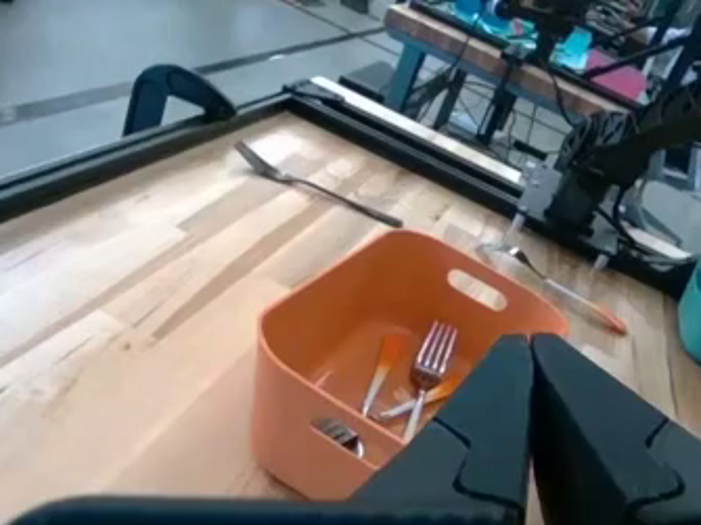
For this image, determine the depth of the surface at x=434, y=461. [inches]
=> 2.6
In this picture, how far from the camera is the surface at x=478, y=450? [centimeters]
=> 6.6
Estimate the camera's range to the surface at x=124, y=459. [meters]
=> 0.358
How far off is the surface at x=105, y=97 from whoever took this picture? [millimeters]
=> 2830
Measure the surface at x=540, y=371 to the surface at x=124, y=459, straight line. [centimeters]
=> 31.3
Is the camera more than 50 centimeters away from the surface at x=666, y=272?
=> yes
